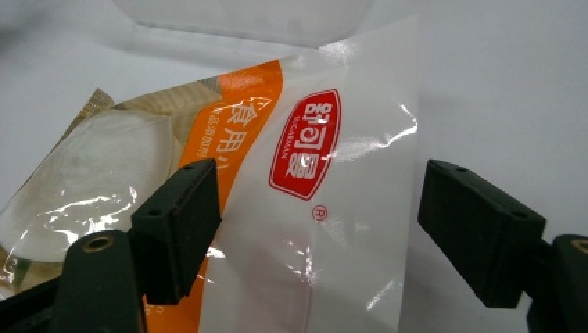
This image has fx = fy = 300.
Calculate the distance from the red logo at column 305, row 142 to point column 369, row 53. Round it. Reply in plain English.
About 0.05 m apart.
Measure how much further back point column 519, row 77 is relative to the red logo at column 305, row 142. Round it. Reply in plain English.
Around 0.04 m, I think.
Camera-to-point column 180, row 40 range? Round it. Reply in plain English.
Estimated at 0.24 m.
